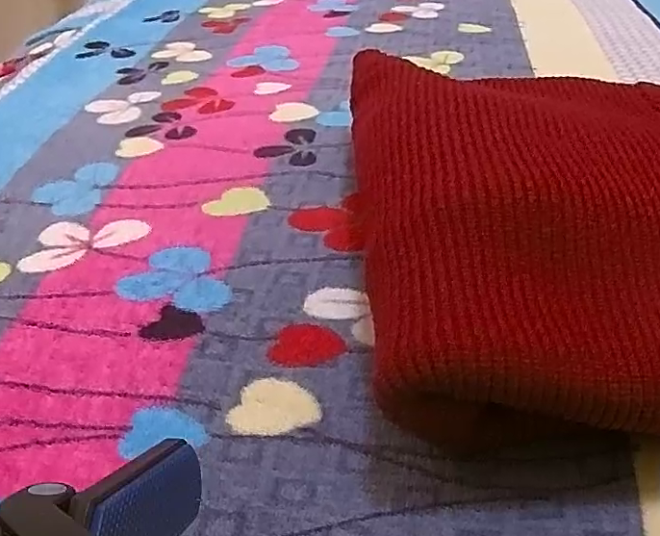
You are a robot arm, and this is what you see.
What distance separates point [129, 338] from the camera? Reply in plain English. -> From where the picture was taken, point [129, 338] is about 14.6 inches away.
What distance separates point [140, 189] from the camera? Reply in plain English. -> From where the picture was taken, point [140, 189] is about 19.9 inches away.
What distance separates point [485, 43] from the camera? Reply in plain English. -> From where the picture was taken, point [485, 43] is about 29.7 inches away.
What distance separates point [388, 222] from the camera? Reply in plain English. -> From where the picture was taken, point [388, 222] is about 13.1 inches away.
